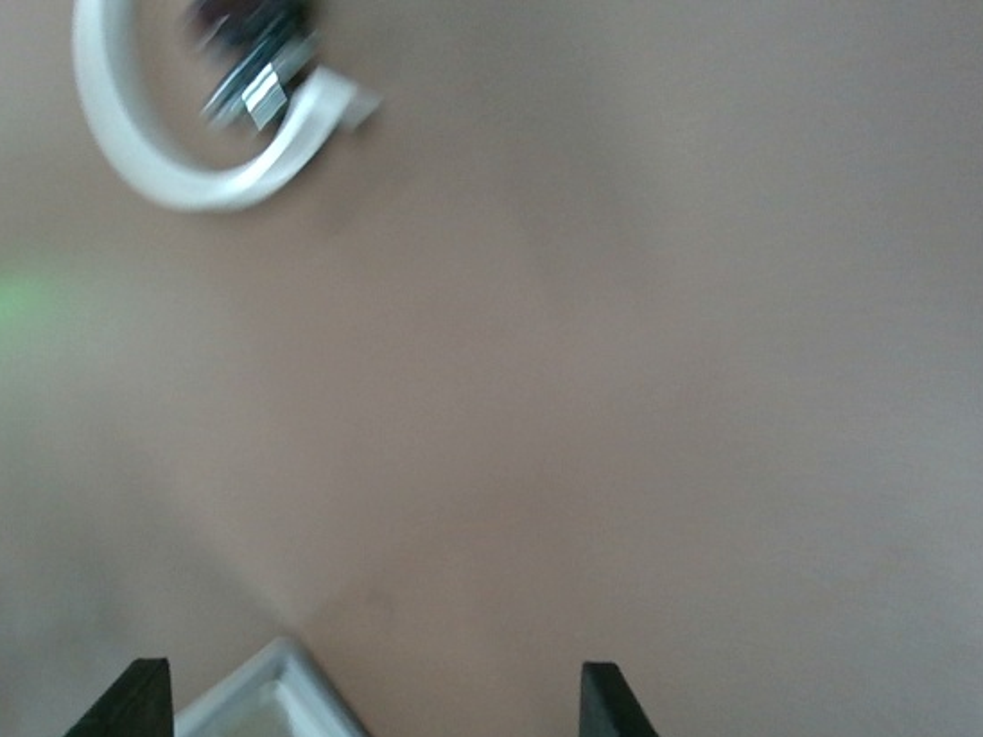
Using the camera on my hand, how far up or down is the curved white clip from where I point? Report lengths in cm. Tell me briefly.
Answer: 20.7 cm up relative to the gripper axis.
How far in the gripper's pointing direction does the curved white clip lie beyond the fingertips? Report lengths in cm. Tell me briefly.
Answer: About 24.4 cm.
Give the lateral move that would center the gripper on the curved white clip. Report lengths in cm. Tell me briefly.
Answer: Approximately 15.0 cm left.
